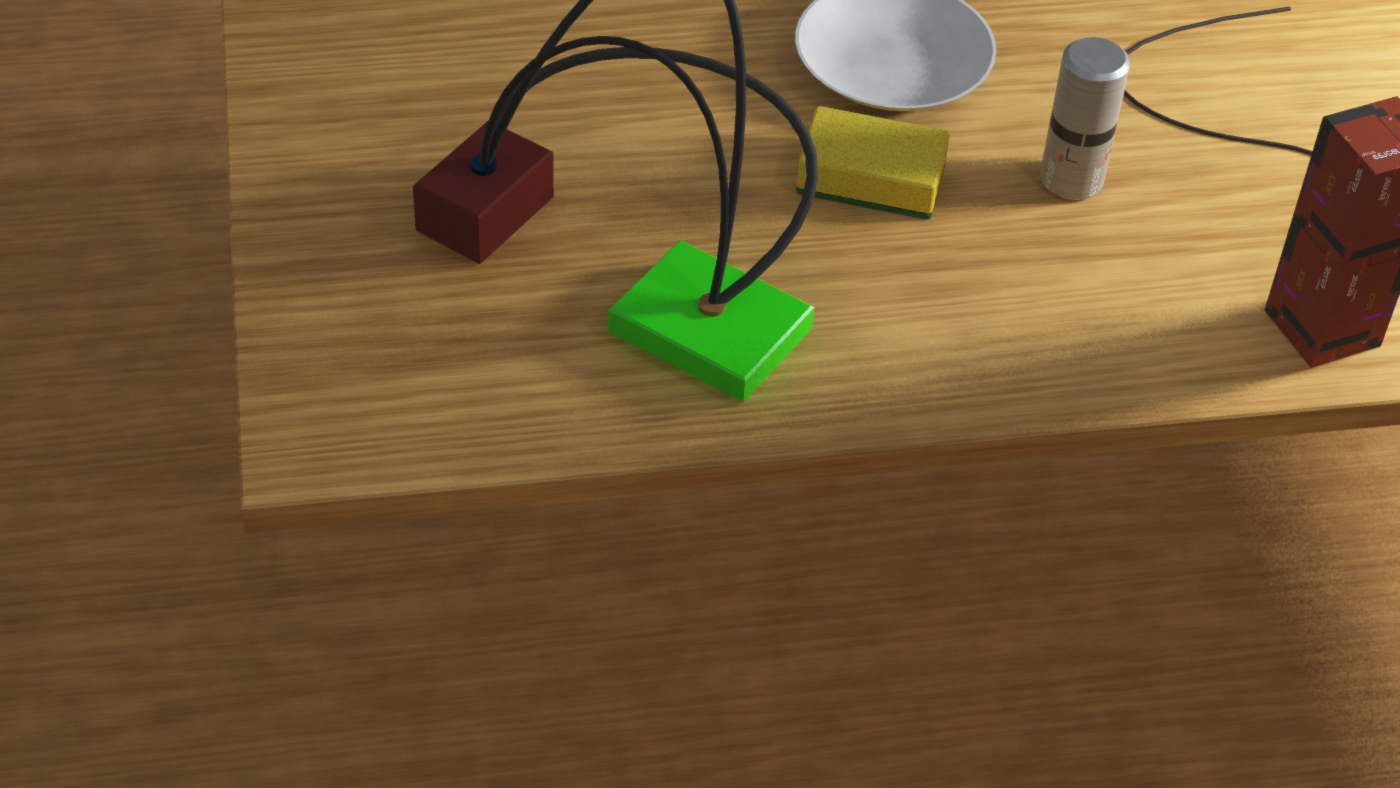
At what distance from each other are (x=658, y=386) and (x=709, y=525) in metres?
0.79

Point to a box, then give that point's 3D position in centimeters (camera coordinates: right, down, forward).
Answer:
(1343,239), at (47.2, -11.3, 178.2)

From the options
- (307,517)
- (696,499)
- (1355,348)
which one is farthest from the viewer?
(696,499)

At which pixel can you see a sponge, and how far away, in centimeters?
(876, 162), 195.6 centimeters

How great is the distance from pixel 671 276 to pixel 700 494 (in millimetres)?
789

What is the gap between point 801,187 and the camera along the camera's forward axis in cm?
197.3

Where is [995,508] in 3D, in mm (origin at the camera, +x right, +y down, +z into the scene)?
(321, 125, 2639)

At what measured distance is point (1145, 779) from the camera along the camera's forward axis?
240.9 centimetres

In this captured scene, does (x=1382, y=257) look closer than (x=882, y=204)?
Yes

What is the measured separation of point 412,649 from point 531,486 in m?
0.76

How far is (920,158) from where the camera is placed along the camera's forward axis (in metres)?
1.96

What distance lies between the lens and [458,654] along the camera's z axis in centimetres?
247.8

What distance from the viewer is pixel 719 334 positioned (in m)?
1.83

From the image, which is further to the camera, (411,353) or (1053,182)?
(1053,182)

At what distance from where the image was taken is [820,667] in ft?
8.15

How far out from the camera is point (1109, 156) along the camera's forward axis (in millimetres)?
1972

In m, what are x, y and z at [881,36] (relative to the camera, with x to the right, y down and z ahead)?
(0.158, -0.312, 2.116)

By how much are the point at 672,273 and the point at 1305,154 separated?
0.57m

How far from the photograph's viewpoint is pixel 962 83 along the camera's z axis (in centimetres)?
206.5
